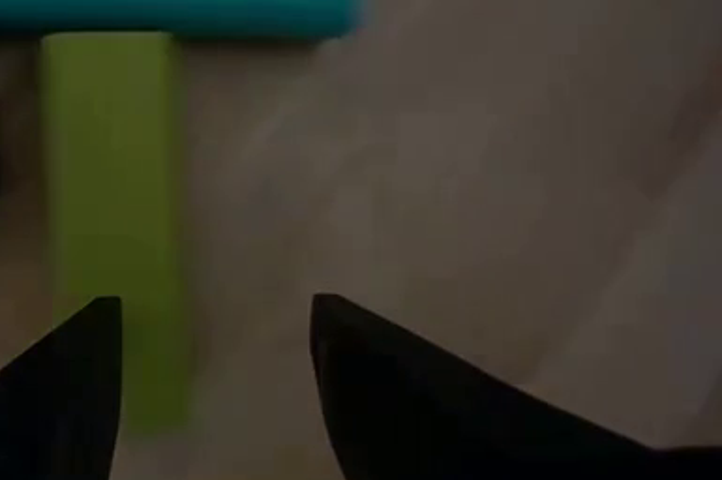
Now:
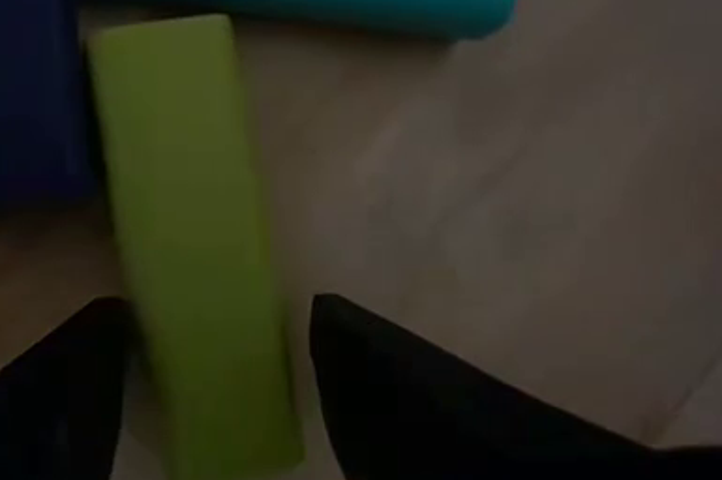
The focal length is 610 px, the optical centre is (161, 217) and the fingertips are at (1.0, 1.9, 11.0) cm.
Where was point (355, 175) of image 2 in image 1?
[243, 161]
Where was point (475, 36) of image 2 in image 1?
[334, 36]
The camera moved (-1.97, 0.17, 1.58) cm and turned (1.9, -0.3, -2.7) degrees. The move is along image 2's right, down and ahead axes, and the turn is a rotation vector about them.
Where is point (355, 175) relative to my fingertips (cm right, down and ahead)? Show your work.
Match in image 1: (243, 161)
Lens distortion: small
Corrected for the turn = (243, 161) rotated by (-1.9, 0.3, 2.7) degrees = (248, 185)
Parallax in x = 248 − 355 = -107 px
Pixels from centre = 248 − 161 = 87 px
Depth = (focal length × move right − pixels from centre × move ahead) ÷ parallax = (610 × (-1.97) − 87 × 1.58) ÷ (-107) = (-1201.7 − 137.46) ÷ (-107) = -1339.16 ÷ (-107) = 12.5 cm
Right of the camera = (x − centre x) × depth ÷ focal length = (355 − 161) × 12.5 ÷ 610 = 4.0 cm
Down from the camera = (y − centre y) × depth ÷ focal length = (175 − 217) × 12.5 ÷ 610 = -0.9 cm
From the fingertips = (right, down, depth) − fingertips = (4.0, -0.9, 12.5) − (1.0, 1.9, 11.0) = (3.0, -2.8, 1.5) cm
Would the fingertips close on that exact spot? no
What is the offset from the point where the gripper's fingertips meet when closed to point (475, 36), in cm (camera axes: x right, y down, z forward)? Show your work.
Match in image 1: (334, 36)
Lens distortion: small
Corrected for the turn = (334, 36) rotated by (-1.9, 0.3, 2.7) degrees = (344, 66)
Parallax in x = 344 − 475 = -131 px
Pixels from centre = 344 − 161 = 183 px
Depth = (focal length × move right − pixels from centre × move ahead) ÷ parallax = (610 × (-1.97) − 183 × 1.58) ÷ (-131) = (-1201.7 − 289.14) ÷ (-131) = -1490.84 ÷ (-131) = 11.4 cm
Right of the camera = (x − centre x) × depth ÷ focal length = (475 − 161) × 11.4 ÷ 610 = 5.9 cm
Down from the camera = (y − centre y) × depth ÷ focal length = (36 − 217) × 11.4 ÷ 610 = -3.4 cm
From the fingertips = (right, down, depth) − fingertips = (5.9, -3.4, 11.4) − (1.0, 1.9, 11.0) = (4.9, -5.3, 0.4) cm
Would the fingertips close on that exact spot? no
